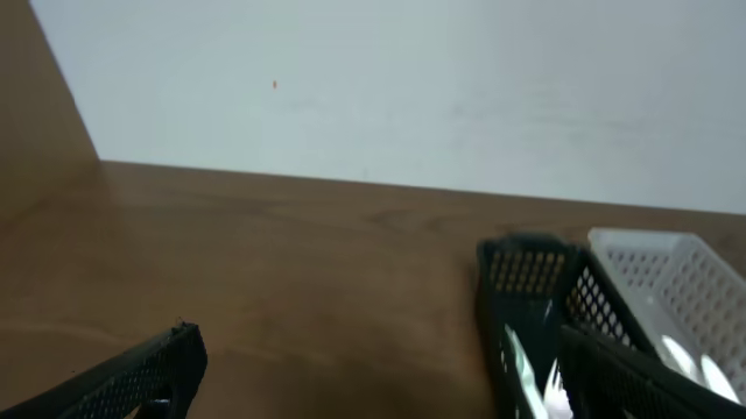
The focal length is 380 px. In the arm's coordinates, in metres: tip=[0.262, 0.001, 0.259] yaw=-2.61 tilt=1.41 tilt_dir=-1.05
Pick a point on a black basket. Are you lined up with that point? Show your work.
Black basket: pixel (544, 289)
Where the gripper would land if it went straight down: below the image
Error right in the image ~ 0.213 m
Error up in the image ~ 0.252 m
Image right, in the arm's axes = (cos(yaw), sin(yaw)) = (cos(-2.61), sin(-2.61)) = (-0.862, -0.507)
Image up, in the arm's axes = (-sin(yaw), cos(yaw)) = (0.507, -0.862)
Move = error right * image right + error up * image up = 0.213 * (-0.862, -0.507) + 0.252 * (0.507, -0.862) = (-0.056, -0.325) m
New position = tip + move = (0.262, 0.001) + (-0.056, -0.325) = (0.206, -0.324) m
Distance to move = sqrt((-0.056)**2 + (-0.325)**2) = 0.330 m
Lined up (within 0.02 m)? 0.330 >= 0.02, so no
